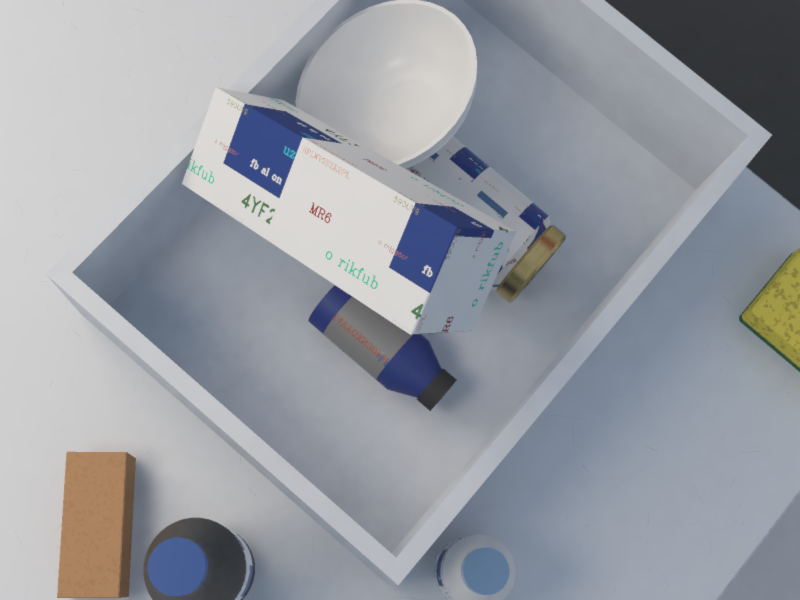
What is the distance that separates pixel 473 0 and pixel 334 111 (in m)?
0.171

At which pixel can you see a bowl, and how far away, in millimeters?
(393, 79), 862 millimeters

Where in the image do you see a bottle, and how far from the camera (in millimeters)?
[199, 563], 618 millimeters

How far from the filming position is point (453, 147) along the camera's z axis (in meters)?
0.856

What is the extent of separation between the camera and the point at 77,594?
78.9 centimetres

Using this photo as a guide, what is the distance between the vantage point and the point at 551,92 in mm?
941

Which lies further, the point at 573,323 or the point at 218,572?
the point at 573,323

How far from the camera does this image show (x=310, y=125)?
0.779 meters

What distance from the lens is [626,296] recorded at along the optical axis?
0.784 meters

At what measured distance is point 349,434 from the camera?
2.844ft

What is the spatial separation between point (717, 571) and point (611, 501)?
9.2cm

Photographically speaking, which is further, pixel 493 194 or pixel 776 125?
pixel 776 125

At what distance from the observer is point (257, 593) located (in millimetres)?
839

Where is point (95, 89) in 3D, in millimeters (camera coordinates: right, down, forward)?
(-237, -164, 917)

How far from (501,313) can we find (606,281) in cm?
8.6

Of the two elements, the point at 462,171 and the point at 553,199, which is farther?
the point at 553,199

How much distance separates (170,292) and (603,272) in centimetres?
33.0

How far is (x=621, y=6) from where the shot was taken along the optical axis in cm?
138.0

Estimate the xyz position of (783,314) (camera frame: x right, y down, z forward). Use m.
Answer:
(0.287, 0.011, 0.882)
